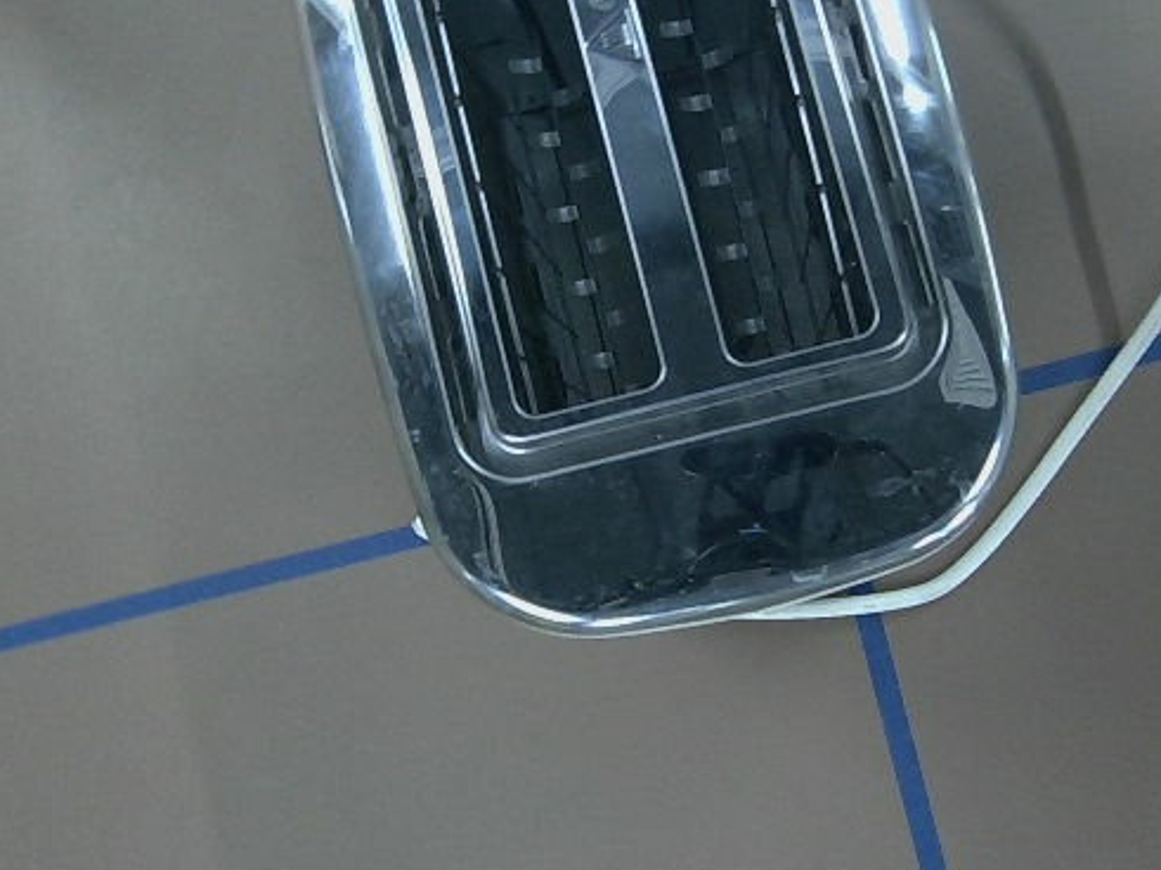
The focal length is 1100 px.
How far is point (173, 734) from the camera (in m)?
0.456
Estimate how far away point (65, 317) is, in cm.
47.4
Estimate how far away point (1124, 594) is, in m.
0.429
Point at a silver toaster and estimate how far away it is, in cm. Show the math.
Pixel: (646, 147)
Endpoints: (357, 274), (961, 140)
Size in pixels = sqrt((961 - 357)**2 + (274 - 140)**2) = 619 px
Actual size ~ 15.2 cm
Distance = focal length * actual size / size in pixels = 1100 * 15.2 / 619 = 27.0 cm
